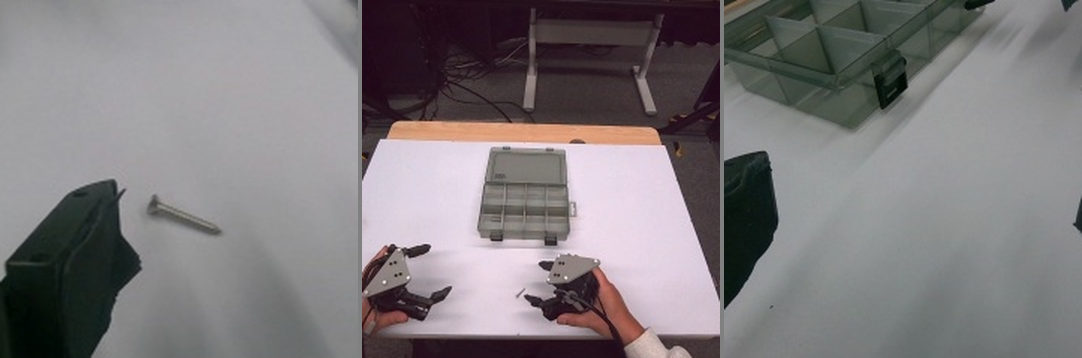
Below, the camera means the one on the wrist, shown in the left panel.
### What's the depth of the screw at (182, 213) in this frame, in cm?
14.0 cm

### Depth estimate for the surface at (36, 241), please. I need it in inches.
2.8 in

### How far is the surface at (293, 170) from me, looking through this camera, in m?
0.152 m

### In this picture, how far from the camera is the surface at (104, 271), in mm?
84 mm

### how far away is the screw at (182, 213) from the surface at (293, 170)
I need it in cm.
4.4 cm

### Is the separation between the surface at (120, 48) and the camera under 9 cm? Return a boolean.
false

